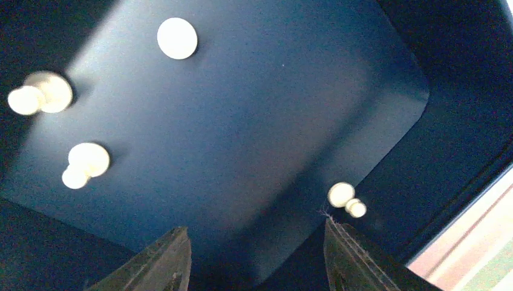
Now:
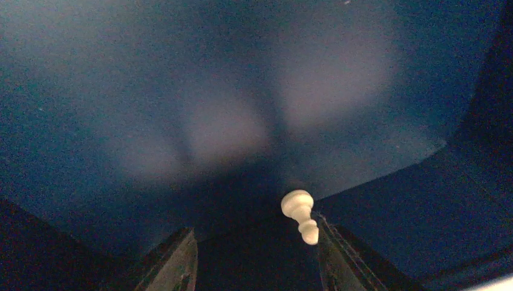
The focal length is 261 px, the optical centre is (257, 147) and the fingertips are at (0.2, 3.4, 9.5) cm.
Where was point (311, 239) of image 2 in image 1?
[357, 212]
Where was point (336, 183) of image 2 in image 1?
[367, 163]
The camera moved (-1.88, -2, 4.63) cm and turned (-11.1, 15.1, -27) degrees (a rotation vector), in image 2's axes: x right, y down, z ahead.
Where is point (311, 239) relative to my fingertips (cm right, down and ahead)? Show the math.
In image 1: (357, 212)
Lens distortion: small
Without the rotation = (357, 212) rotated by (11.1, -15.1, 27) degrees = (259, 179)
Shift in y = 179 - 239 = -60 px
Pixels from centre = 179 - 147 = 32 px
Depth = (focal length × move down - pixels from centre × move ahead) / shift = (261 × (-2) - 32 × 4.63) / (-60) = (-522 - 148.16) / (-60) = -670.16 / (-60) = 11.2 cm
Right of the camera = (x - centre x) × depth / focal length = (311 - 257) × 11.2 / 261 = 2.3 cm
Down from the camera = (y - centre y) × depth / focal length = (239 - 147) × 11.2 / 261 = 3.9 cm
From the fingertips = (right, down, depth) - fingertips = (2.3, 3.9, 11.2) - (0.2, 3.4, 9.5) = (2.1, 0.5, 1.7) cm
If I closed now, would that point be between the fingertips? maybe
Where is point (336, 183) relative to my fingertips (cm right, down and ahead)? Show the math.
In image 1: (367, 163)
Lens distortion: small
Without the rotation = (367, 163) rotated by (11.1, -15.1, 27) degrees = (288, 144)
Shift in x = 288 - 336 = -48 px
Pixels from centre = 288 - 257 = 31 px
Depth = (focal length × move right - pixels from centre × move ahead) / shift = (261 × (-1.88) - 31 × 4.63) / (-48) = (-490.68 - 143.53) / (-48) = -634.21 / (-48) = 13.2 cm
Right of the camera = (x - centre x) × depth / focal length = (336 - 257) × 13.2 / 261 = 4.0 cm
Down from the camera = (y - centre y) × depth / focal length = (183 - 147) × 13.2 / 261 = 1.8 cm
From the fingertips = (right, down, depth) - fingertips = (4.0, 1.8, 13.2) - (0.2, 3.4, 9.5) = (3.8, -1.6, 3.7) cm
If I closed now, would that point be between the fingertips? no
